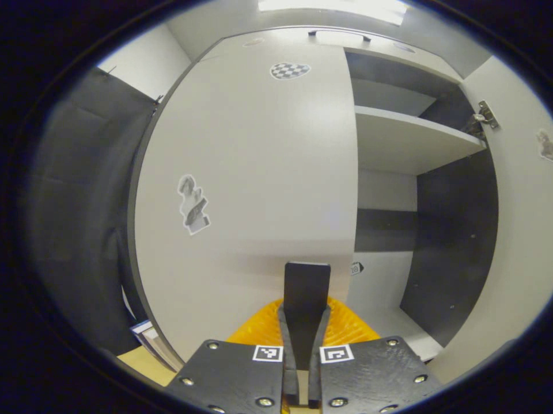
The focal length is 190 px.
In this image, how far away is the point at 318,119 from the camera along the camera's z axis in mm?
160

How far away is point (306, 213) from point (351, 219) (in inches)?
1.56

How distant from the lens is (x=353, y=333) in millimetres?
73

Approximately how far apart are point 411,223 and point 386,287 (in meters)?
0.21

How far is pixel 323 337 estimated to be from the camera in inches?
2.97

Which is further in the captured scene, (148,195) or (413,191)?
(413,191)

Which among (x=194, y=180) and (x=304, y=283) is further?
(x=194, y=180)

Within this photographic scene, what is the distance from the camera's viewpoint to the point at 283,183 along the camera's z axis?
16.1cm

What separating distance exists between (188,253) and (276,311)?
0.11m

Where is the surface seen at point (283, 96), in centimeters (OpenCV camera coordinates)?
(0.3, -13.7, 16.8)

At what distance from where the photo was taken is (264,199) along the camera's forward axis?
0.533ft

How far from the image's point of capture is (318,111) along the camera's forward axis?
16.1 centimetres

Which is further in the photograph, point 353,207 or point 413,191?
point 413,191

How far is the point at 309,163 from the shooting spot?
15.8cm

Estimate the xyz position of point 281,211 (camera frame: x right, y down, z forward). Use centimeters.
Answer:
(0.4, 0.4, 15.9)

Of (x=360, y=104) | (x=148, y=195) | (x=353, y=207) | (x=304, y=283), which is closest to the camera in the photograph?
(x=304, y=283)

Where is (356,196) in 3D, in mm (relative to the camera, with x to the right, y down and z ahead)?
(69, -11, 149)

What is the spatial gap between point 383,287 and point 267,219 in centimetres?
43.4

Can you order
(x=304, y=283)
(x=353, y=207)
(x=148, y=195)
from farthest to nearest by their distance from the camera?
(x=148, y=195)
(x=353, y=207)
(x=304, y=283)

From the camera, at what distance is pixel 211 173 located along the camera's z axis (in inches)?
6.83

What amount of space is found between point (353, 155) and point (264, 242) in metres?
0.12

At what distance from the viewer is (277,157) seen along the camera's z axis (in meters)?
0.16

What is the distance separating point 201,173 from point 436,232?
0.44 meters
